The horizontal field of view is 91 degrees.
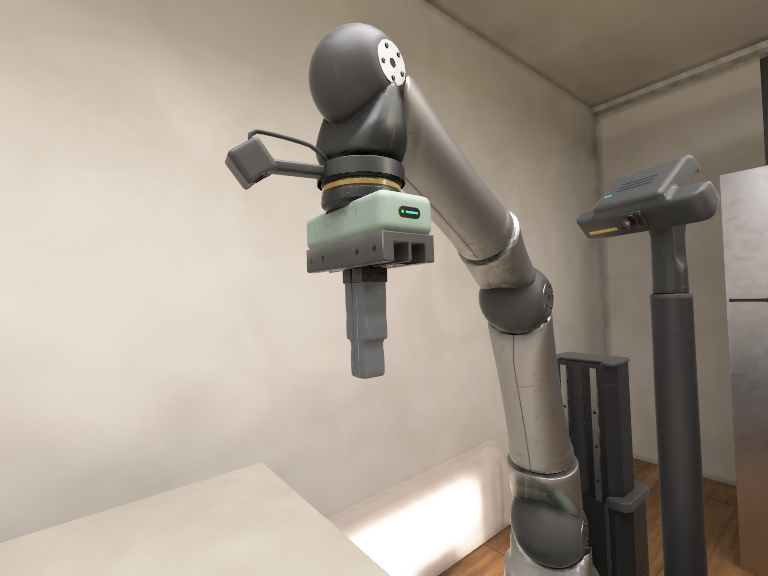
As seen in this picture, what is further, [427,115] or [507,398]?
[507,398]

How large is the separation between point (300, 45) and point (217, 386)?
50.38 inches

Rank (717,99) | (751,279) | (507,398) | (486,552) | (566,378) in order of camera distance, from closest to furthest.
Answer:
(507,398), (566,378), (751,279), (486,552), (717,99)

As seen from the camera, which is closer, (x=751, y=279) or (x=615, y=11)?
(x=751, y=279)

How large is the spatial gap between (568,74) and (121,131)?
8.872ft

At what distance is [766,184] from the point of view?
5.463 feet

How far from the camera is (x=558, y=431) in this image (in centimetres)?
54.0

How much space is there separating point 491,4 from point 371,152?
7.212 feet

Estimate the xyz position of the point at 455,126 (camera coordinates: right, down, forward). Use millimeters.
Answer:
(378, -854, 1983)

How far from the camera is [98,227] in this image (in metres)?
1.025

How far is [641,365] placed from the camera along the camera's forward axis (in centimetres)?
287.1

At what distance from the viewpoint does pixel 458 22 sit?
203.2 centimetres

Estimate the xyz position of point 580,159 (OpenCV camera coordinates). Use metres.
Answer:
(1.520, -0.994, 2.900)

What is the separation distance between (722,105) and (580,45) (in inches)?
43.72

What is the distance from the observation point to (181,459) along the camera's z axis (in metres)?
1.127

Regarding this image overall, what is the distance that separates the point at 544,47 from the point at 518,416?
2.505m

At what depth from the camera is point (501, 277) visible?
46.6 cm

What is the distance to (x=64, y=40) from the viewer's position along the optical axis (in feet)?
3.265

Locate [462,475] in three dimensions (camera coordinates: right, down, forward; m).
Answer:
(0.400, 0.955, 1.910)

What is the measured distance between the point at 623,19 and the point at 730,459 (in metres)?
2.818

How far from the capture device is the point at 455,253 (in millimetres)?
1943

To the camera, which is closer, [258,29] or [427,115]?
[427,115]

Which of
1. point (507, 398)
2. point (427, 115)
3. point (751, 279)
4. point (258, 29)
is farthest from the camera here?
point (751, 279)
